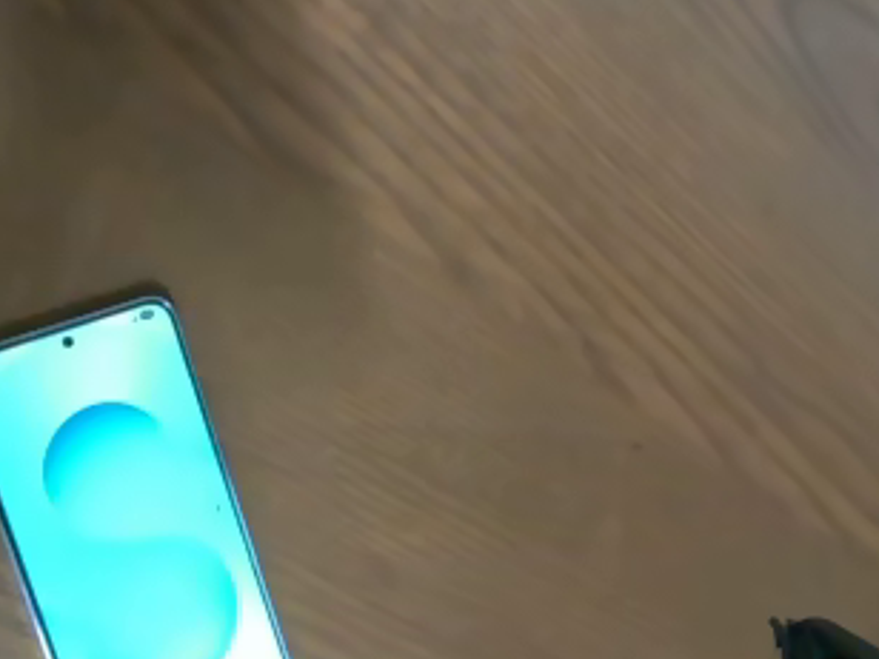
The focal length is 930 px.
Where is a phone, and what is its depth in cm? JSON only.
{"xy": [78, 395], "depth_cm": 27.8}
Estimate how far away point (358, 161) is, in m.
0.342
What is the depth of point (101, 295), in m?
0.290
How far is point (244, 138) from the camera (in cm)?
31.9
